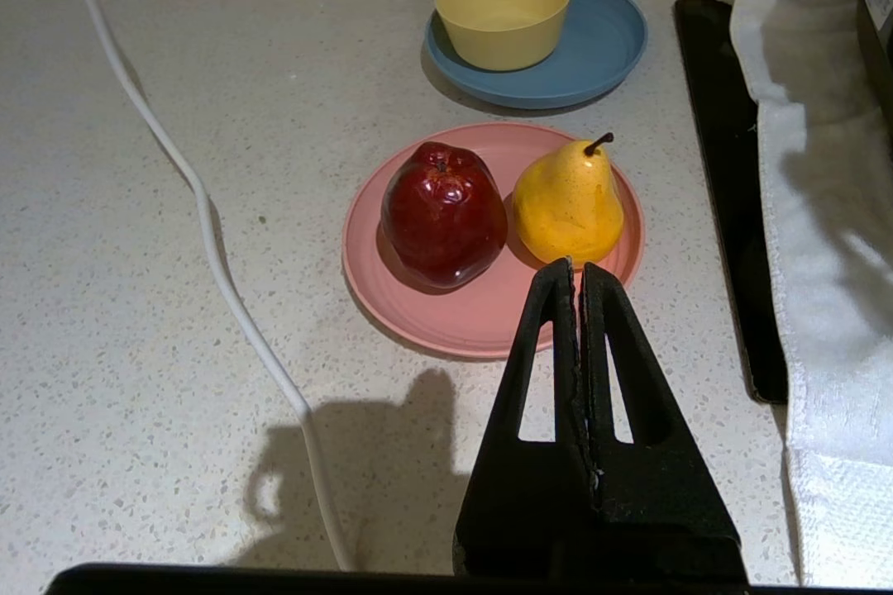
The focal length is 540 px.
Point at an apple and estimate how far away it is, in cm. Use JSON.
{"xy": [444, 224], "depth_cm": 30.4}
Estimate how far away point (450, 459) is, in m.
0.31
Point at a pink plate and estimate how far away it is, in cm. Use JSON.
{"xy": [459, 323], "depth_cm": 35.0}
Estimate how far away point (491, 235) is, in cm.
32.7
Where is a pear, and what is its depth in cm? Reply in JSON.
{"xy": [565, 199], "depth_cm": 31.8}
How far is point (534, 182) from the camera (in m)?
0.33
